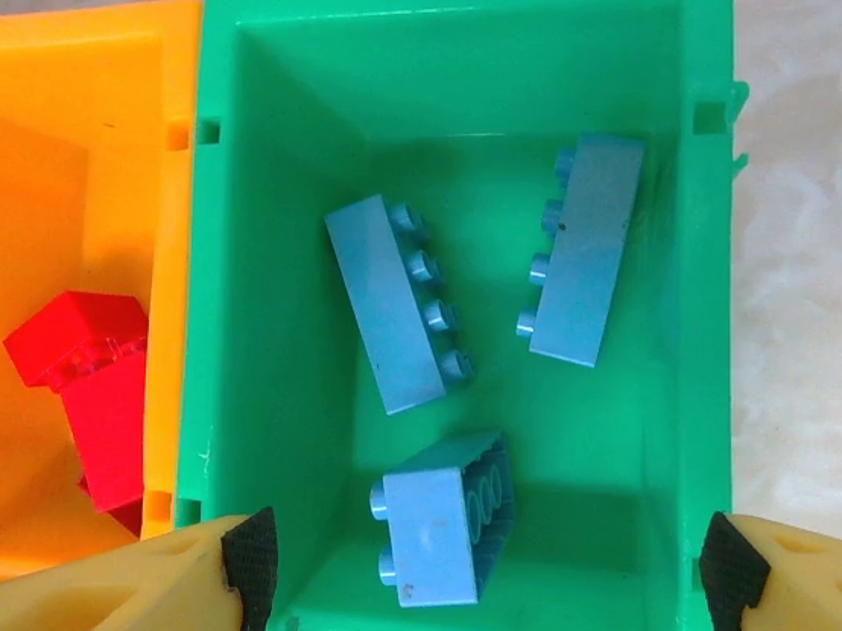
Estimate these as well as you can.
Horizontal position check: is the green container @ (433, 91) right or left of the orange bin @ (96, 84) in the image?
[A] left
[B] right

[B] right

Relative to the orange bin @ (96, 84), is the blue lego @ (389, 275) on the left or the right in the image?
[A] left
[B] right

[B] right

To put the orange bin @ (96, 84) at the blue lego @ (389, 275), which way in the frame must it move? Select up or down.
[A] up
[B] down

[B] down

To head to the green container @ (433, 91), should the blue lego @ (389, 275) move down or up in the image?
[A] down
[B] up

[B] up

